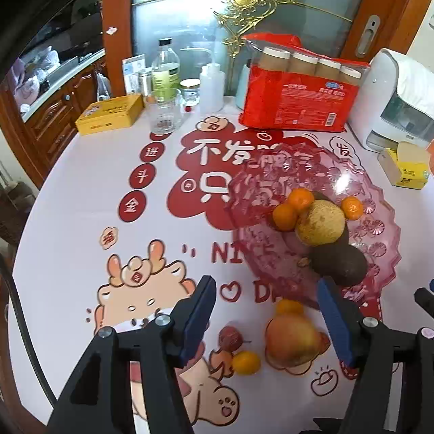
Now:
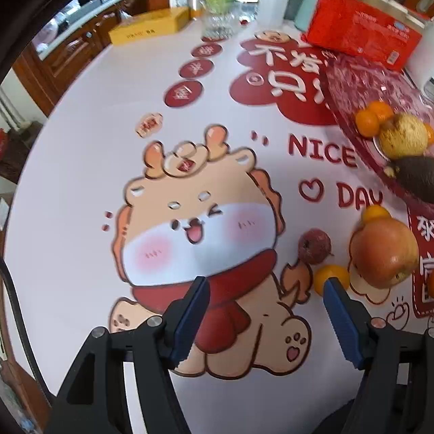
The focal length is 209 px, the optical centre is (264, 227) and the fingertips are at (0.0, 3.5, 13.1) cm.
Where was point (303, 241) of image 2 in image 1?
[220, 336]
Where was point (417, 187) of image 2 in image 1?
[330, 273]
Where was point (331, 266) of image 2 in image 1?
[245, 352]
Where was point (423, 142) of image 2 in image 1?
[335, 229]
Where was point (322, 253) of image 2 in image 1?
[232, 345]
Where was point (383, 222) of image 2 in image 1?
[286, 316]
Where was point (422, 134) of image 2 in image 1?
[334, 221]
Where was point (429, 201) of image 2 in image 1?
[342, 285]
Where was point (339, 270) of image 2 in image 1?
[252, 355]
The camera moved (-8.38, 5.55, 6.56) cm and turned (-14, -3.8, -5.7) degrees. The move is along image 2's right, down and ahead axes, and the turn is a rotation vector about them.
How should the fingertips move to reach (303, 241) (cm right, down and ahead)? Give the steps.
In image 1: (220, 336)
Lens distortion: too large to triangulate
Depth ≈ 19.0 cm
Right of the camera = (x - centre x) · depth / focal length = (303 - 264) · 19.0 / 209 = 3.5 cm
Down from the camera = (y - centre y) · depth / focal length = (241 - 227) · 19.0 / 209 = 1.3 cm
Offset = (right, down, depth) - fingertips = (3.5, 1.3, 19.0) - (0.0, 3.5, 13.1) = (3.5, -2.2, 5.9) cm
Between the fingers? no
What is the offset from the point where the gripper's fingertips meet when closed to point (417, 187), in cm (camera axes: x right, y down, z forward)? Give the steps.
In image 1: (330, 273)
Lens distortion: too large to triangulate
Depth ≈ 19.1 cm
Right of the camera ≈ 17.7 cm
Down from the camera ≈ -4.7 cm
Offset = (right, down, depth) - fingertips = (17.7, -4.7, 19.1) - (0.0, 3.5, 13.1) = (17.7, -8.2, 6.0) cm
Between the fingers? no
